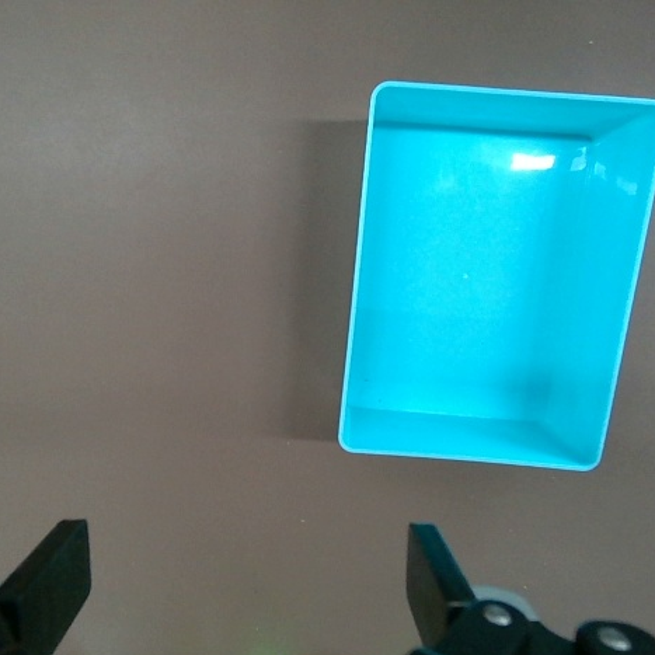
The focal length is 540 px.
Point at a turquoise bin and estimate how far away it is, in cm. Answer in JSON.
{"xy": [505, 199], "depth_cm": 54.8}
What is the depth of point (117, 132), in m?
0.55
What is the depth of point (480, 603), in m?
0.11
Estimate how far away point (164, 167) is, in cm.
55.5
